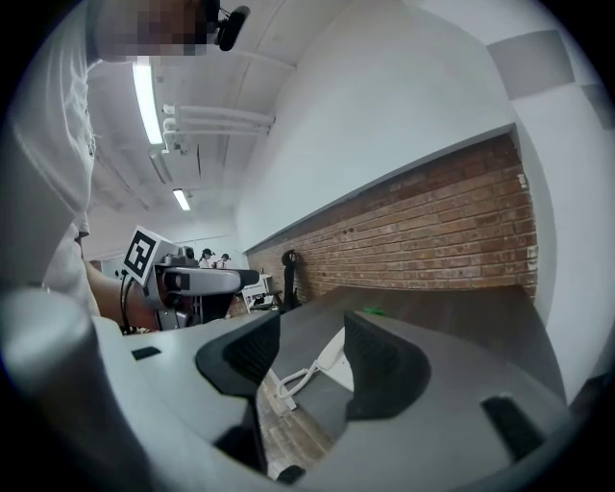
Question: Which is nearer in depth, the surface at (223, 178) or the telephone near (334, 356)? Return JSON.
Answer: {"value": "telephone near (334, 356)"}

Question: From the camera's point of view, is the surface at (232, 177) or the surface at (409, 183) farther away? Return JSON.
Answer: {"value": "surface at (232, 177)"}

Question: Which is farther away in this picture, the surface at (205, 242) or the surface at (429, 290)? Return JSON.
Answer: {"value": "surface at (205, 242)"}

Question: What distance is the surface at (335, 144) from the camera at, in inches? Return JSON.
Answer: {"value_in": 34.3}

Question: What's the z-distance of the surface at (431, 189) from the camera, in inches? Return JSON.
Answer: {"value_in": 23.3}

